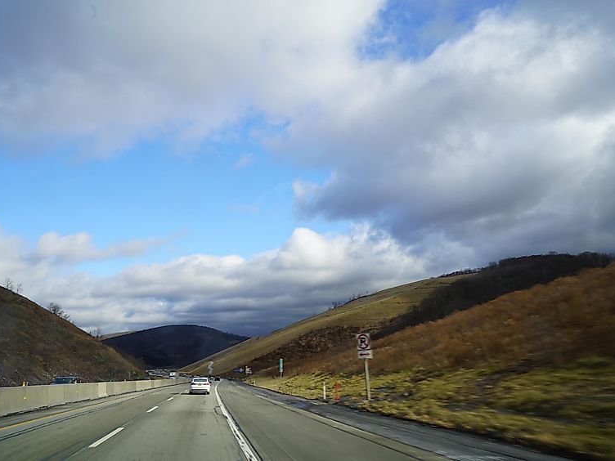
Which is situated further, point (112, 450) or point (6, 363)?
point (6, 363)

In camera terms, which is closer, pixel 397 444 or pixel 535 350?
pixel 397 444

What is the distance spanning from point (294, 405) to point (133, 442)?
16.1 m

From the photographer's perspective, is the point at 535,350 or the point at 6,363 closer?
the point at 535,350

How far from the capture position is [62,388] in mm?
28633

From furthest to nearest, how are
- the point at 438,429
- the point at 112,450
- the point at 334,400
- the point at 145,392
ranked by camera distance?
the point at 145,392 → the point at 334,400 → the point at 438,429 → the point at 112,450

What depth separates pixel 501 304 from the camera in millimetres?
43571

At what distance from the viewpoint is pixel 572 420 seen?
13.7 meters

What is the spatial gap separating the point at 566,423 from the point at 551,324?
54.5 feet

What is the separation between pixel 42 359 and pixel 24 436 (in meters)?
55.6

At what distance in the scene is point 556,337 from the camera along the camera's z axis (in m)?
25.8

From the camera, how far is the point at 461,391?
74.4ft

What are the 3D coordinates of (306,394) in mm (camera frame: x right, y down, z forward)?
(-87, 12196, 39907)

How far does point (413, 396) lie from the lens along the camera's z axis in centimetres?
2532

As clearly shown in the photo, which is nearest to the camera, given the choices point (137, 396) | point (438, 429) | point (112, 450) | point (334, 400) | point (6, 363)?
point (112, 450)

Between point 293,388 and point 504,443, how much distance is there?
40327 millimetres

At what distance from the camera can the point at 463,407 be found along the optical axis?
19282 millimetres

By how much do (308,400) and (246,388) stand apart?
1236 inches

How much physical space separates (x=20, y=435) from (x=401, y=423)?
36.2 ft

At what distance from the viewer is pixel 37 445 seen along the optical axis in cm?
1213

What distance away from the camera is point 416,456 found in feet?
34.8

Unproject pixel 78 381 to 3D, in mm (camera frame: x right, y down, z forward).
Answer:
(-20835, 13710, 48863)

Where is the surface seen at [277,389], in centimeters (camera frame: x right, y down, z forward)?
(-296, 1582, 5339)
